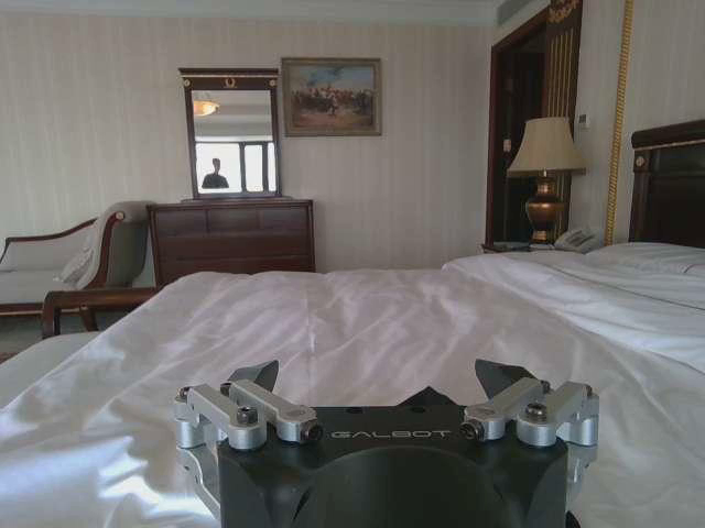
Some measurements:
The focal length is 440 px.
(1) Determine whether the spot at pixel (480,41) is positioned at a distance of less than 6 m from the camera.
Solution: Yes
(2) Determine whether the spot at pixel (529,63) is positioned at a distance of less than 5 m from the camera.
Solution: Yes
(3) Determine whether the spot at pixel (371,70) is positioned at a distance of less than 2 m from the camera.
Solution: No
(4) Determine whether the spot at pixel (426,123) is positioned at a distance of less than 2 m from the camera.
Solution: No
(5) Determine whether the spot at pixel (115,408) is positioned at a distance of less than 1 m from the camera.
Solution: Yes
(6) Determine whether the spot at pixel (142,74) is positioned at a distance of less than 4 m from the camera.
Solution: Yes
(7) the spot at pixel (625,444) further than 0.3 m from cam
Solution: Yes
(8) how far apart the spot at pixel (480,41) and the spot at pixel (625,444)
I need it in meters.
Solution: ~3.80 m
